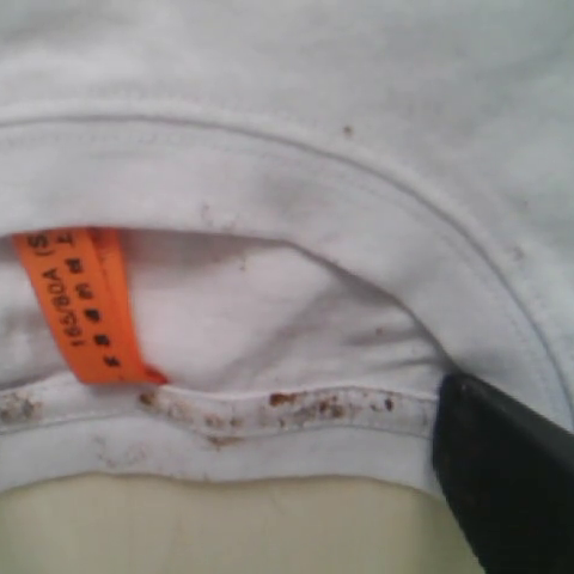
Does the orange neck tag at (90,306) lie closer than 2 cm to the tips of the claw?
no

